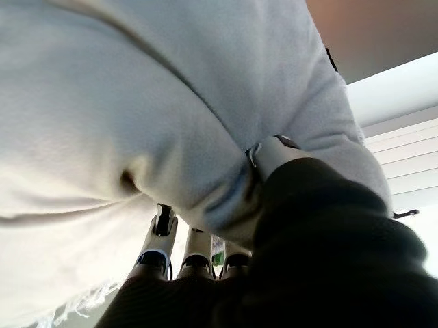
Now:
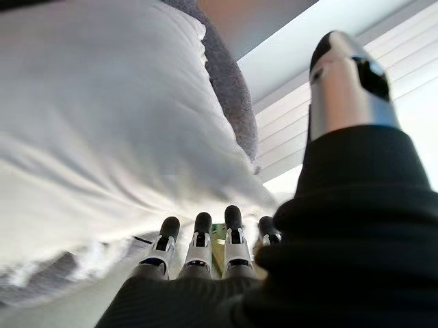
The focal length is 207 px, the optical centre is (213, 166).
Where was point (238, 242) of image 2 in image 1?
on the gripper
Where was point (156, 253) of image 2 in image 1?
on the gripper
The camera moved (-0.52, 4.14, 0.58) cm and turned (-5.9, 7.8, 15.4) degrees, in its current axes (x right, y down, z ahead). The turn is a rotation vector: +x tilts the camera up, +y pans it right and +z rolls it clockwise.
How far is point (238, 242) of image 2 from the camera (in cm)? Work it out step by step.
Match in image 1: it moves with the camera, so can't triangulate
Estimated depth ≈ 11.6 cm
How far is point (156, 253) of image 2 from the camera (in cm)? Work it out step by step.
Match in image 1: it moves with the camera, so can't triangulate
Estimated depth ≈ 10.3 cm
